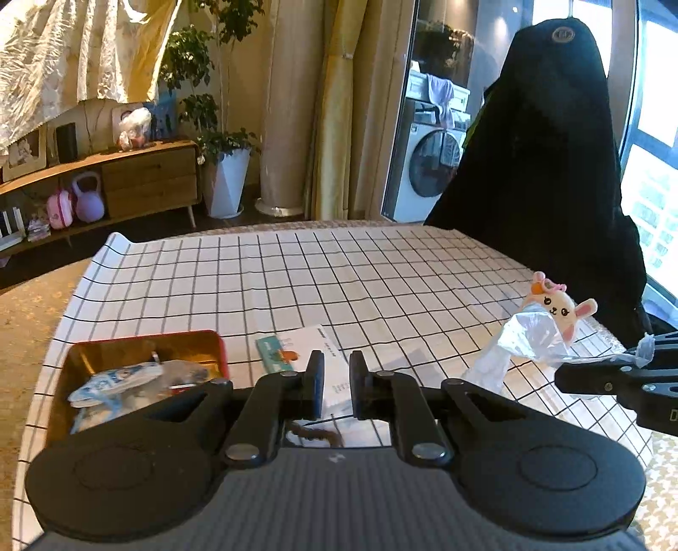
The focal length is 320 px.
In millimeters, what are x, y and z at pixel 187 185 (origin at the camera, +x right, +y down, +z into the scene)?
(-778, -505, 1480)

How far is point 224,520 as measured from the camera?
0.123 ft

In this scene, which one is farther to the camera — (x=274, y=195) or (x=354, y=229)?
(x=274, y=195)

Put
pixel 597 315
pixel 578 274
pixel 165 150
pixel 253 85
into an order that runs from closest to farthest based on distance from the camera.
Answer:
pixel 597 315
pixel 578 274
pixel 165 150
pixel 253 85

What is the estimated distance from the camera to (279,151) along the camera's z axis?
5.377ft

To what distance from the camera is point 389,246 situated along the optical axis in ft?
2.109

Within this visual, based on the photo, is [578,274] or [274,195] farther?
[274,195]

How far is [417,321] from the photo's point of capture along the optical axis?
45.3cm

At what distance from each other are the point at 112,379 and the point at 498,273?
68.0 cm

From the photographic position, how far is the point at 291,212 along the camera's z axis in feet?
6.006

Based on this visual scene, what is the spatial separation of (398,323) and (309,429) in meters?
0.212

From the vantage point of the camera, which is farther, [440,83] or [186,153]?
[440,83]

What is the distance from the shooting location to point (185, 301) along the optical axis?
0.430 m

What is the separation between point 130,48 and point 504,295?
6.387 feet

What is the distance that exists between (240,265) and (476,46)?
100.20 inches

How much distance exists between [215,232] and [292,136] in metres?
1.203

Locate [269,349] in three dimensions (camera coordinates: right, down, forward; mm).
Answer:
(-76, 75, 351)

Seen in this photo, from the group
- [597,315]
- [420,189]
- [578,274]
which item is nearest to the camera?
[597,315]

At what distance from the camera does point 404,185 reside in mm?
1870

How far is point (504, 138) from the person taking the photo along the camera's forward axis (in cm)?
68.7

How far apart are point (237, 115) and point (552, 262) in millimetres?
1700

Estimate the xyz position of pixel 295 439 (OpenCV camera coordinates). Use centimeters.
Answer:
(-4.0, 15.2, 28.1)

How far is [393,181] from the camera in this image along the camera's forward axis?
1.790 metres
